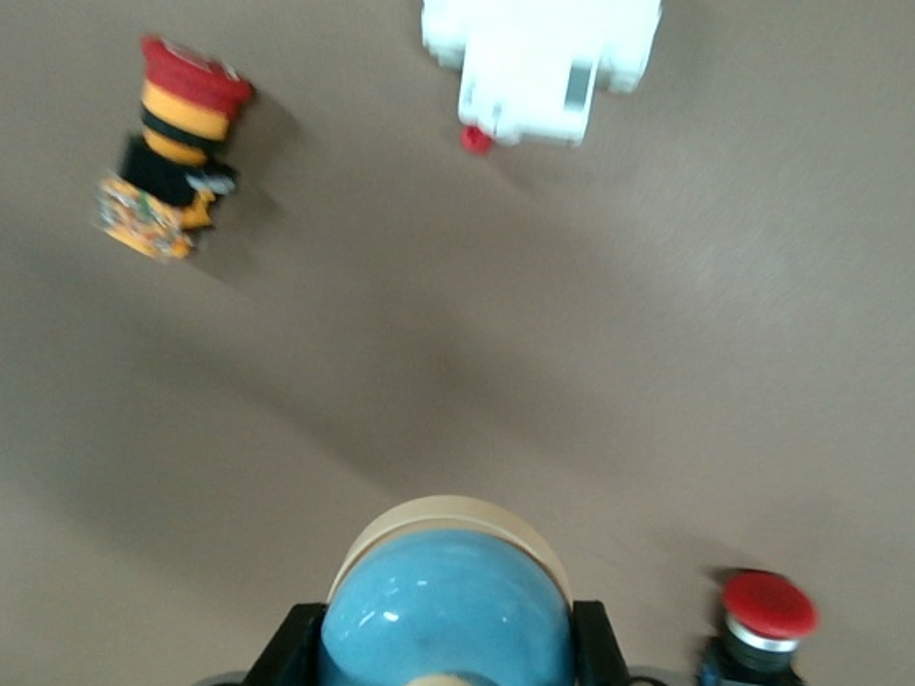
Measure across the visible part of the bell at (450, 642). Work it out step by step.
Actual size ~ 5.4 cm
Opposite edges: (321, 642), (571, 642)
Apparent size = 571 - 321 = 250 px
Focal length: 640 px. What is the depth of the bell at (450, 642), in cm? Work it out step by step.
Depth = focal length * actual size / apparent size = 640 * 5.4 / 250 = 13.8 cm
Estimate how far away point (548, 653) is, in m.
0.133
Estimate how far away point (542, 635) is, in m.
0.133
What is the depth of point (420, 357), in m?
0.279
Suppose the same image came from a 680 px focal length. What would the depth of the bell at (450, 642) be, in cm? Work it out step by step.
Depth = focal length * actual size / apparent size = 680 * 5.4 / 250 = 14.7 cm
